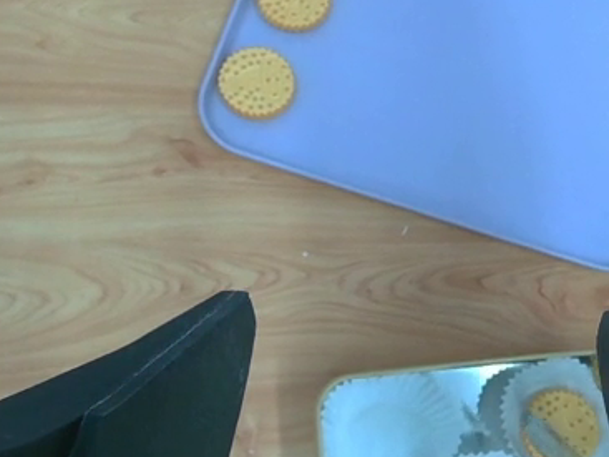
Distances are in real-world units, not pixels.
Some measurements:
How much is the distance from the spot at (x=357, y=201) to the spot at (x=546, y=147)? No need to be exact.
13 centimetres
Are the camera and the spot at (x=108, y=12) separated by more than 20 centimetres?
yes
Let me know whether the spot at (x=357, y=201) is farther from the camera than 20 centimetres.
yes
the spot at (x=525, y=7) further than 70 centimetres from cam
no
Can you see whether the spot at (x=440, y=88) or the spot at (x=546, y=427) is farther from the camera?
the spot at (x=440, y=88)
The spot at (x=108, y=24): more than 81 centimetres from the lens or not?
no
